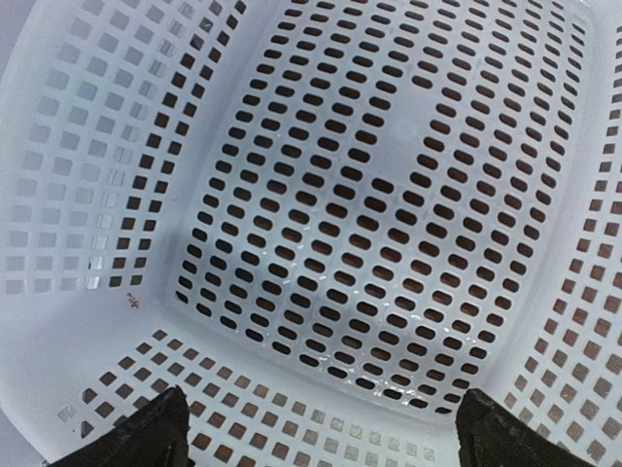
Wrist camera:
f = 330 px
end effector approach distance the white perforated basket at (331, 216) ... 8.5 centimetres
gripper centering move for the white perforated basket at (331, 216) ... right 0.4 centimetres and up 3.4 centimetres
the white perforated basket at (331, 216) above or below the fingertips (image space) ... above
